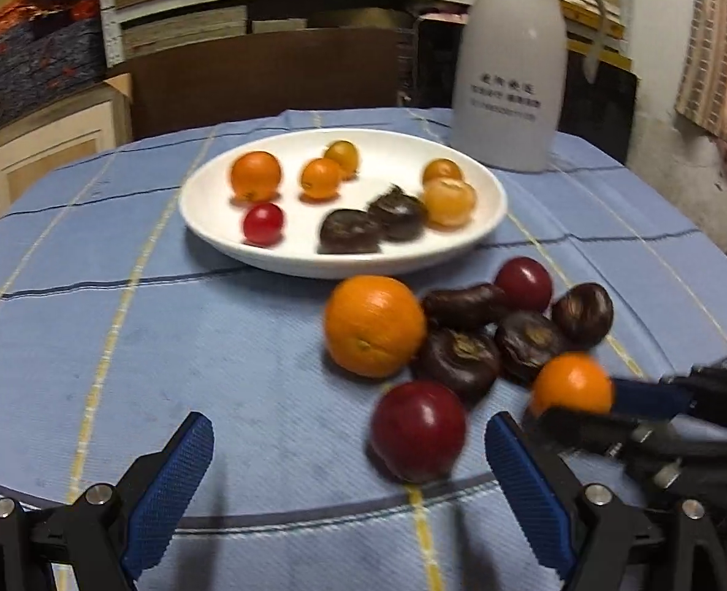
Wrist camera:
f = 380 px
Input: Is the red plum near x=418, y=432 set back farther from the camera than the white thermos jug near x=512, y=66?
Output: no
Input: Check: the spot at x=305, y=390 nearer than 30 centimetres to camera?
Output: yes
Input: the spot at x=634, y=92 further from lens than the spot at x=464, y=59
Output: yes
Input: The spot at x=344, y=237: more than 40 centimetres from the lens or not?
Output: no
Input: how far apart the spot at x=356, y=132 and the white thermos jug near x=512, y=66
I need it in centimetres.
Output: 19.8
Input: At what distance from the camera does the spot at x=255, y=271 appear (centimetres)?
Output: 24.5
